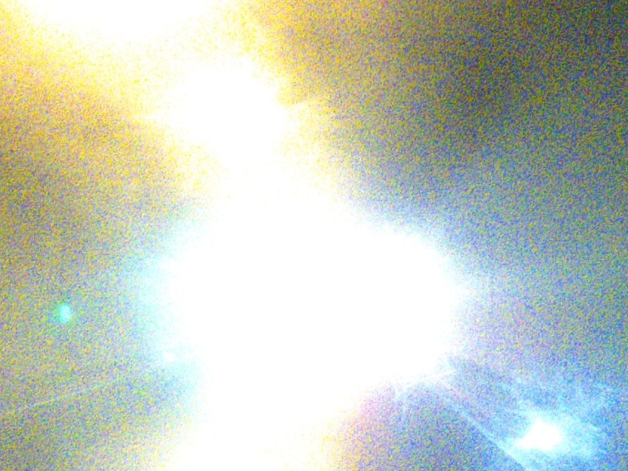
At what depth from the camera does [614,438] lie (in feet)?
50.3

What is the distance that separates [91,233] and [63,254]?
2666 mm

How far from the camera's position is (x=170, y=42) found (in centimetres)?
1702

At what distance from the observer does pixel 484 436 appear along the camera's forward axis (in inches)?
705

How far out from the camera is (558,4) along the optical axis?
14962mm

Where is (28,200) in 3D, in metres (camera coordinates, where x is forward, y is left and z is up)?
(26.92, 5.86, 0.67)

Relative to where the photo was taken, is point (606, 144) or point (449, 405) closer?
point (606, 144)

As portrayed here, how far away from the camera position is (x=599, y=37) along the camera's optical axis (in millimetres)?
15349

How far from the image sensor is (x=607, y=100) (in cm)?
1634

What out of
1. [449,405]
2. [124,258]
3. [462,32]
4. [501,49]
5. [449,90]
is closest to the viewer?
[462,32]

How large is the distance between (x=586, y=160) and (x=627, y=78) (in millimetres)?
3422

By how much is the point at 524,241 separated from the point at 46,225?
34.5 ft

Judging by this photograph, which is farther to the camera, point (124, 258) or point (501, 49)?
point (124, 258)

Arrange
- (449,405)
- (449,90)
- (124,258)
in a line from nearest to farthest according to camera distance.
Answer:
(449,90) < (449,405) < (124,258)

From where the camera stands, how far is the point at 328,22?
16.4 m

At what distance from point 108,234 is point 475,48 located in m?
19.7

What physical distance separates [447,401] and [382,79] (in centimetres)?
772

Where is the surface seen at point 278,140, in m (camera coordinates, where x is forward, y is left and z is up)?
(26.74, 0.73, 1.86)

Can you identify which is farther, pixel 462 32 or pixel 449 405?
pixel 449 405

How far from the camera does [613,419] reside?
17.6 meters

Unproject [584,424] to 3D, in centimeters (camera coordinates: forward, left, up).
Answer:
(1797, -383, -254)

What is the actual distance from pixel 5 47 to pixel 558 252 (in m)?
9.89

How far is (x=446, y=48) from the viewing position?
57.5 ft
